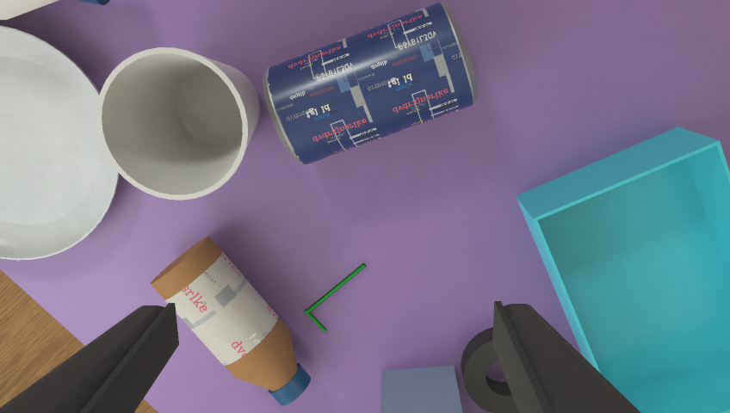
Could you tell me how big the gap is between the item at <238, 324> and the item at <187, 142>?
6 cm
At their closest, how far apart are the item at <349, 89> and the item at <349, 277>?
9 cm
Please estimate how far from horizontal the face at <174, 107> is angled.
80 deg
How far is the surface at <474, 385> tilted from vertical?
90 deg
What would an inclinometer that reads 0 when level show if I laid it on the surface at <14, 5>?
67 deg
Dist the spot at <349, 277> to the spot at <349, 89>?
16 cm
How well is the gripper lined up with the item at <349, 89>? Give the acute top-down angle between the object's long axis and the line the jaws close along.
19 deg
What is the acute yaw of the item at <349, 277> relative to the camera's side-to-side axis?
42 deg
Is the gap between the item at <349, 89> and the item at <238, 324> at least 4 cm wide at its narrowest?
Yes
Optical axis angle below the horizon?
74 deg
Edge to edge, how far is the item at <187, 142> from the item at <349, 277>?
12 cm
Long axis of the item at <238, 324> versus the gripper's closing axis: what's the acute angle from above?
54 deg
